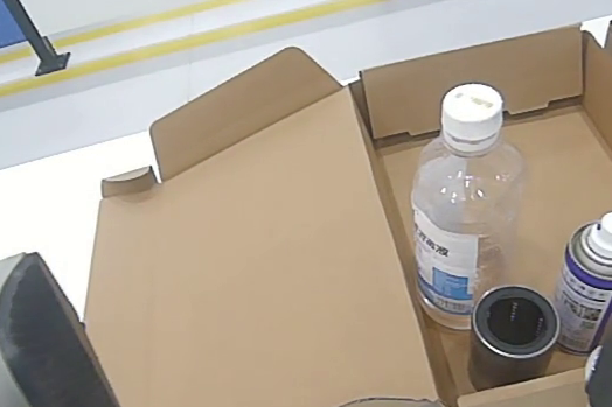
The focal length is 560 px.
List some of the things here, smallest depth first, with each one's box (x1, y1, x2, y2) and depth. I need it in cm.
clear plastic bottle: [412, 84, 524, 330]; 29.8 cm
black cylindrical cup: [468, 286, 558, 390]; 34.3 cm

